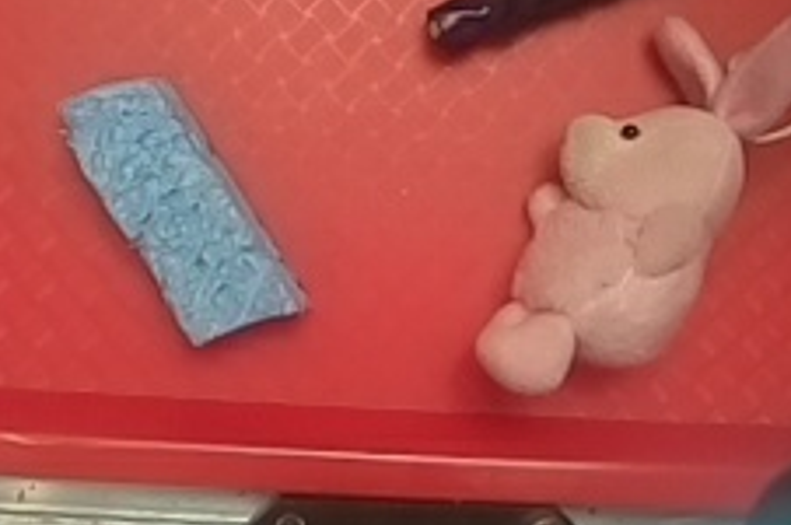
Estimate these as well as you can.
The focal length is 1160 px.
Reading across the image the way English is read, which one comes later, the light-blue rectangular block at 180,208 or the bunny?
the bunny
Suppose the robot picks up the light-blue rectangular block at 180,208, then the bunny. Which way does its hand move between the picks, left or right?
right
